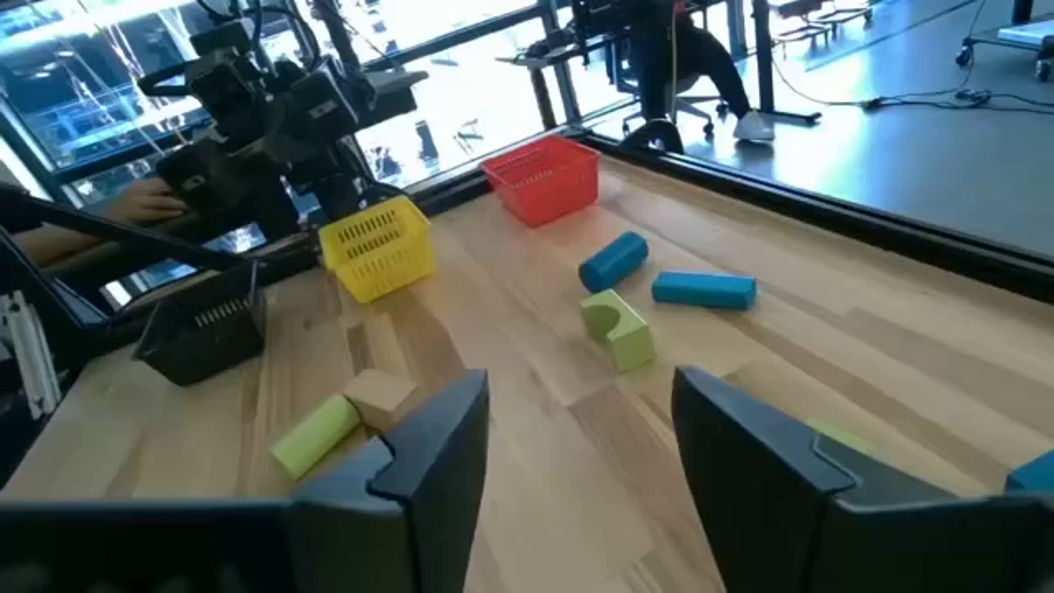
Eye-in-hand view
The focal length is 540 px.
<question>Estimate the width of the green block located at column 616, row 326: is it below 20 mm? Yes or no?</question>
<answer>No.</answer>
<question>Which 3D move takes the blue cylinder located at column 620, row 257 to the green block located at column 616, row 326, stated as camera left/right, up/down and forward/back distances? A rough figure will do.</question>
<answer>17 mm to the left / 55 mm down / 95 mm back.</answer>
